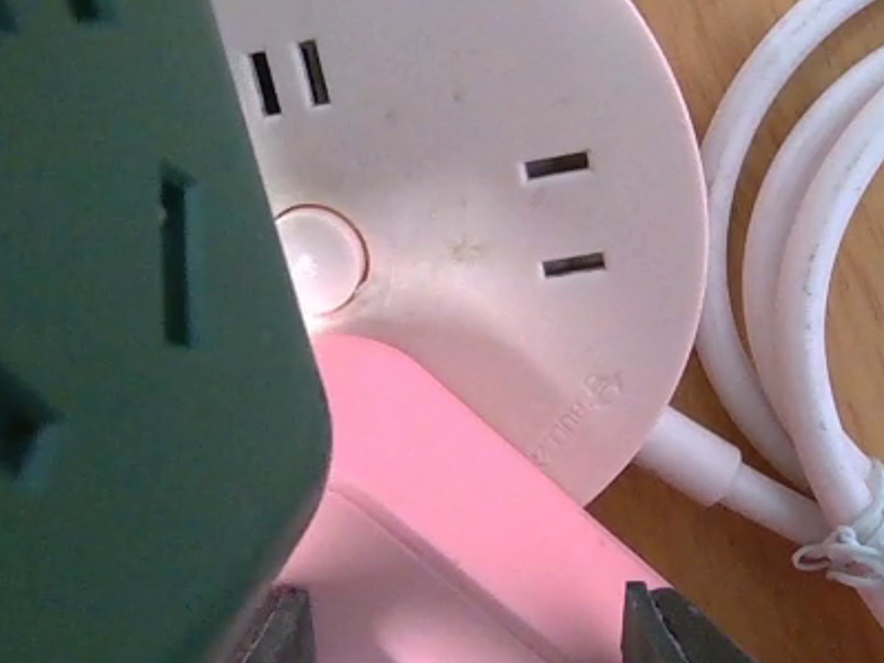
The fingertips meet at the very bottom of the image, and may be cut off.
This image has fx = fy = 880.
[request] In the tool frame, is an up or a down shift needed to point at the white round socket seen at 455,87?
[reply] For pointing at the white round socket seen at 455,87, the required vertical shift in the gripper's frame is up.
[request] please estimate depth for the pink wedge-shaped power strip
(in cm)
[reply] The distance from the camera to the pink wedge-shaped power strip is 10.0 centimetres.
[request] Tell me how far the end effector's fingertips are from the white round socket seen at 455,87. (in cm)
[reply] Distance from the fingertips to the white round socket seen at 455,87: 6.2 centimetres.
